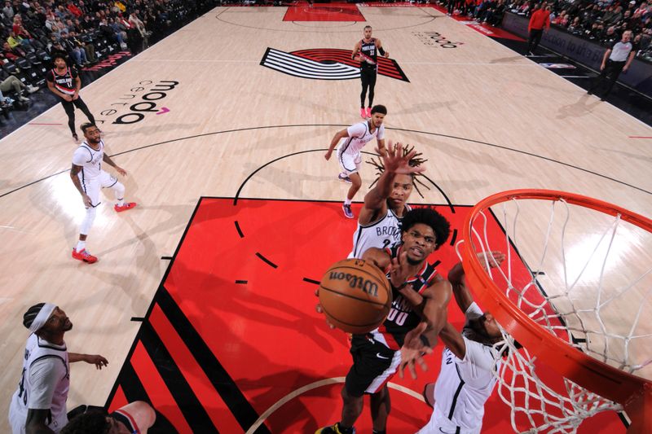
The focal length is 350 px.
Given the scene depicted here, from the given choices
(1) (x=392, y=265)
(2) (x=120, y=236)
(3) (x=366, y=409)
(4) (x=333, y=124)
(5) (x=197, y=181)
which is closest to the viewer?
(1) (x=392, y=265)

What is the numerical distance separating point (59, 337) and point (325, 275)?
77.3 inches

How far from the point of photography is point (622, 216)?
250 centimetres

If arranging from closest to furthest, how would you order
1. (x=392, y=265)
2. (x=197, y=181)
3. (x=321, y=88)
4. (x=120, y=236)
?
1. (x=392, y=265)
2. (x=120, y=236)
3. (x=197, y=181)
4. (x=321, y=88)

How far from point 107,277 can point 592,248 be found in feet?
20.6

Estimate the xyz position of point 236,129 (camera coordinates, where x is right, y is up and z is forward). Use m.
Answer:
(-1.94, 1.90, 7.66)

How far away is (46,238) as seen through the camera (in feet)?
15.7

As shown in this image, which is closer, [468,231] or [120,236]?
[468,231]

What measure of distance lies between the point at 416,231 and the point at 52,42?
13.6 m

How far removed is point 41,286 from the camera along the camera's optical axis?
412cm

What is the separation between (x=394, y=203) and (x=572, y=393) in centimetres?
175

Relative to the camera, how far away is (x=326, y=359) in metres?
3.42

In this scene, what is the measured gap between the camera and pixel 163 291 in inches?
159

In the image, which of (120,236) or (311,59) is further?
(311,59)

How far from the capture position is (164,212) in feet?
17.3

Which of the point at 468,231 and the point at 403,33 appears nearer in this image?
the point at 468,231

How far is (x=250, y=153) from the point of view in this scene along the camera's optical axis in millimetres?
6805

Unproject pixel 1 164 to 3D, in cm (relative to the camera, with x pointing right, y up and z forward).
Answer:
(-588, 96, 639)

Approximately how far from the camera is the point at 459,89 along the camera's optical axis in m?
10.1

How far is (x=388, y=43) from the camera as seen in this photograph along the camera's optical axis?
47.0 ft

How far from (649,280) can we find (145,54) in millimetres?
14813

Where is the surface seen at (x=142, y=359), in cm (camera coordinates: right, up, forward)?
(-175, -136, 335)

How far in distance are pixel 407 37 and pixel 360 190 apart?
12458 mm
